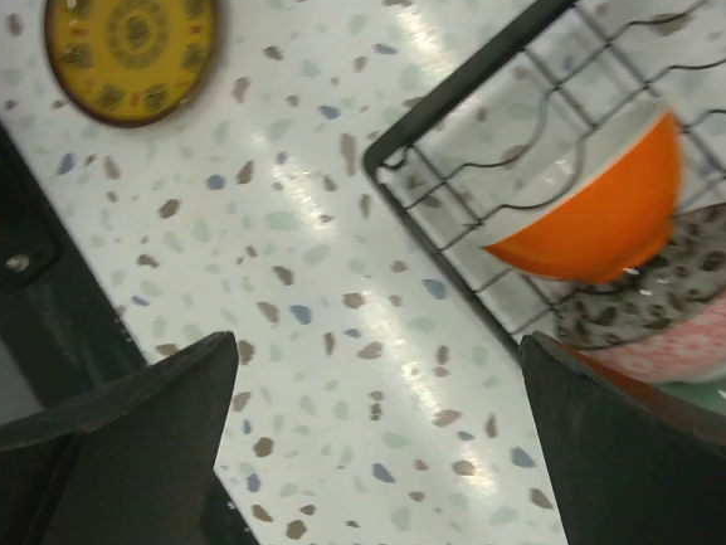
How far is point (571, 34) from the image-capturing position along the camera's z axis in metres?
0.319

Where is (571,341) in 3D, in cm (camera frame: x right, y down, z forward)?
(11.6, 3.8, 26.9)

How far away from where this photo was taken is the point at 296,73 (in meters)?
0.366

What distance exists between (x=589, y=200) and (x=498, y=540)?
267 mm

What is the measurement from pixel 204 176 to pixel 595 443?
35.5 cm

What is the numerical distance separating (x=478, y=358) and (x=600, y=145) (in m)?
0.164

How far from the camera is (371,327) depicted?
1.196 feet

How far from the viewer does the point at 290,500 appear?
0.390 m

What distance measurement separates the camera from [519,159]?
332mm

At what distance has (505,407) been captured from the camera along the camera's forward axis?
345 millimetres

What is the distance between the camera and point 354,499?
377 millimetres

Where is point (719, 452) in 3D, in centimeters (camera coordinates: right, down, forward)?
(4.5, 2.3, 6.0)

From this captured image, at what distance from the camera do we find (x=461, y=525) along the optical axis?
1.175 feet

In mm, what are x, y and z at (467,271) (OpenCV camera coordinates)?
(73, -1, 345)

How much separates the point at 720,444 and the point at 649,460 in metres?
0.015

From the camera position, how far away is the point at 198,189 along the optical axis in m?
0.391

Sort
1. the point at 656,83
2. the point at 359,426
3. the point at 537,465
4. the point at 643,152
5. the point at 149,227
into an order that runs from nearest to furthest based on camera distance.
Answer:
the point at 643,152, the point at 656,83, the point at 537,465, the point at 359,426, the point at 149,227

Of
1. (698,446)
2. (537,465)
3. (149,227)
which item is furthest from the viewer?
(149,227)

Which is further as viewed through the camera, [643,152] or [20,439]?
[643,152]

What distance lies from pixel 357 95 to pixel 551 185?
0.491 feet

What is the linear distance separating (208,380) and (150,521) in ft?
0.122

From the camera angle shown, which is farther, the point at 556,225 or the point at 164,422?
the point at 556,225

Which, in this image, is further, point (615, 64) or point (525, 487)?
point (525, 487)
